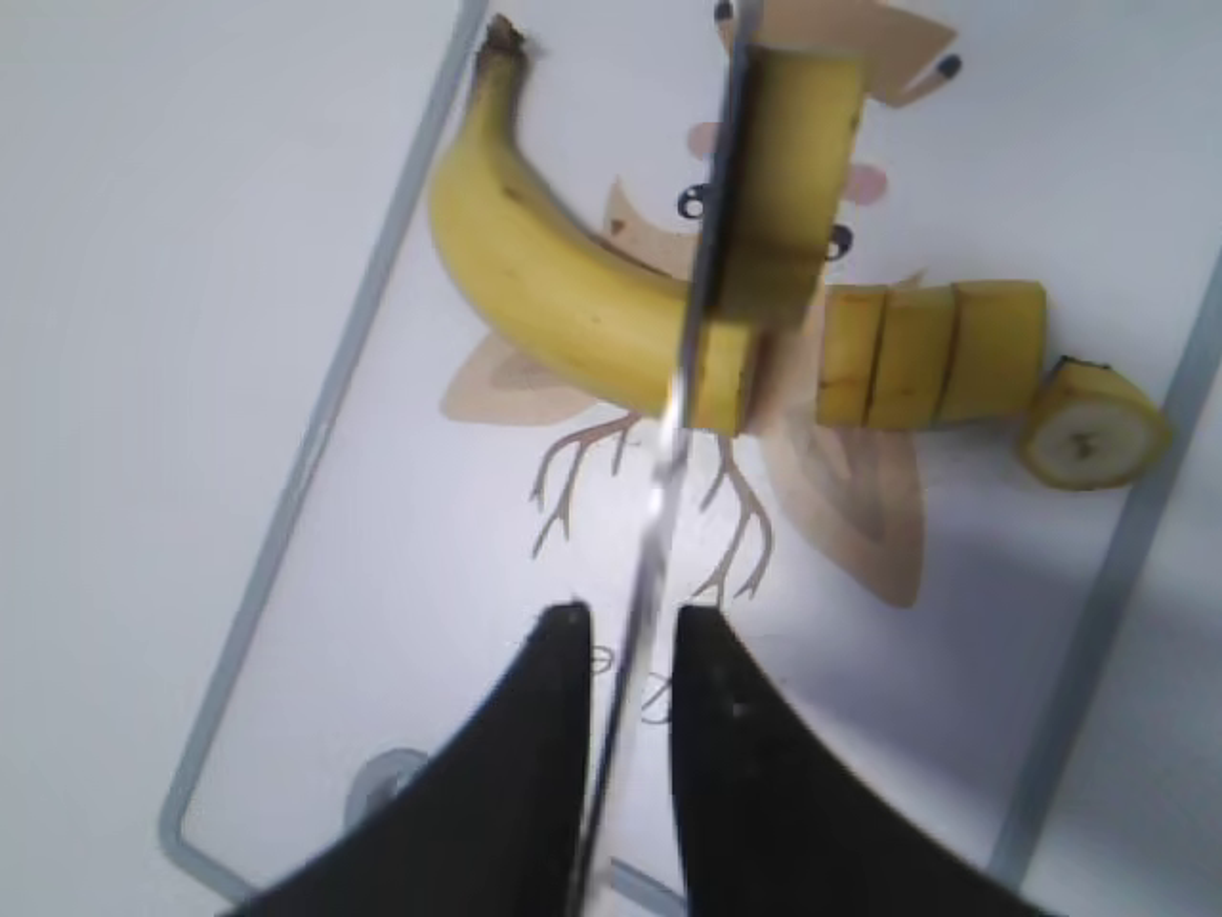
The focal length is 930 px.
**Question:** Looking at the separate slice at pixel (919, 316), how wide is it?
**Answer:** To grasp the separate slice at pixel (919, 316), the gripper must open about 0.6 inches.

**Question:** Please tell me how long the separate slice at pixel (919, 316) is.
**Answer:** The length of the separate slice at pixel (919, 316) is about 1.2 inches.

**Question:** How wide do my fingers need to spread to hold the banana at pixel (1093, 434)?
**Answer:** To grasp the banana at pixel (1093, 434), the gripper must open about 1.1 inches.

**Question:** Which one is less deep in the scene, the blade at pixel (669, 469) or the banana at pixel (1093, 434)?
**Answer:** Out of the blade at pixel (669, 469) and the banana at pixel (1093, 434), closest to the camera is the banana.

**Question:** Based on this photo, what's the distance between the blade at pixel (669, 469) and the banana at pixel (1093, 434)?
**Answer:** Measured in 3D, the distance from the blade at pixel (669, 469) to the banana at pixel (1093, 434) is 4.0 inches.

